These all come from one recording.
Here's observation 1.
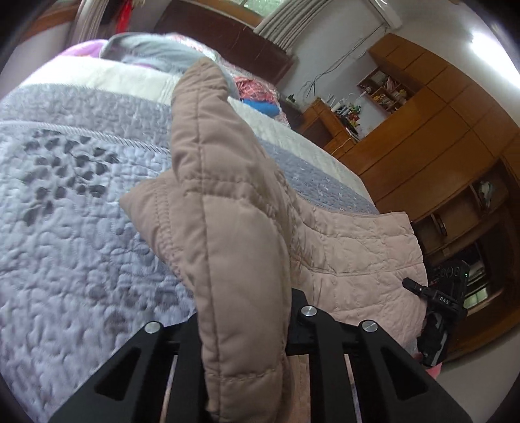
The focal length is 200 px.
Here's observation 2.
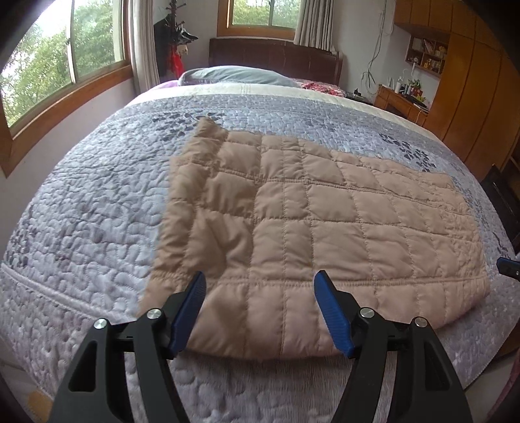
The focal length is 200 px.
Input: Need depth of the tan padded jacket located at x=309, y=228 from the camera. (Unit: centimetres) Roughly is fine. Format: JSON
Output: {"estimate_cm": 17}
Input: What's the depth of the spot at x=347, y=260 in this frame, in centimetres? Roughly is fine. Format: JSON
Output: {"estimate_cm": 15}
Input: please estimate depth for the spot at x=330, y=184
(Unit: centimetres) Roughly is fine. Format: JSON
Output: {"estimate_cm": 21}
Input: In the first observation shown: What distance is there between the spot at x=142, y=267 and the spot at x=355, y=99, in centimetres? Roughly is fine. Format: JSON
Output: {"estimate_cm": 349}
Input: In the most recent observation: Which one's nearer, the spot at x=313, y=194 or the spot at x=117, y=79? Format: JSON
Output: {"estimate": "spot at x=313, y=194"}
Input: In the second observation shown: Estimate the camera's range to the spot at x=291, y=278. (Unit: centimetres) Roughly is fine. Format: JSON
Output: {"estimate_cm": 14}
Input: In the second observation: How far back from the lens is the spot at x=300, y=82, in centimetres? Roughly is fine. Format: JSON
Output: {"estimate_cm": 191}
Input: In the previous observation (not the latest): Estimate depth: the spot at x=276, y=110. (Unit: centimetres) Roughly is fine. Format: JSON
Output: {"estimate_cm": 142}
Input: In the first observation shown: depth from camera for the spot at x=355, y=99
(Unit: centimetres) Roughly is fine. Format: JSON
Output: {"estimate_cm": 249}
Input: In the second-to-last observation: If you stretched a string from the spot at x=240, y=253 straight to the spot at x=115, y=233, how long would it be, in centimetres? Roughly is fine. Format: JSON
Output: {"estimate_cm": 18}
